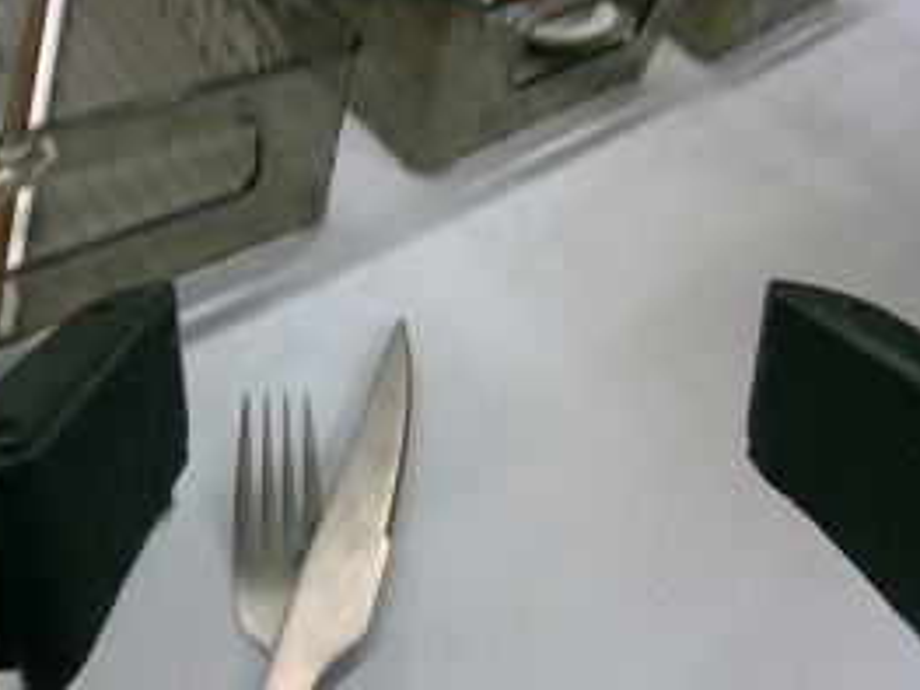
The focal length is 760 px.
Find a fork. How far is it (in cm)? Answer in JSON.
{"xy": [271, 523], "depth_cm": 20.2}
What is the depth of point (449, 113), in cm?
27.6
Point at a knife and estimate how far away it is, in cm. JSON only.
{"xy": [330, 614], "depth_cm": 18.9}
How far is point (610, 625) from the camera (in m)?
0.20
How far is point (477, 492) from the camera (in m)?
0.22
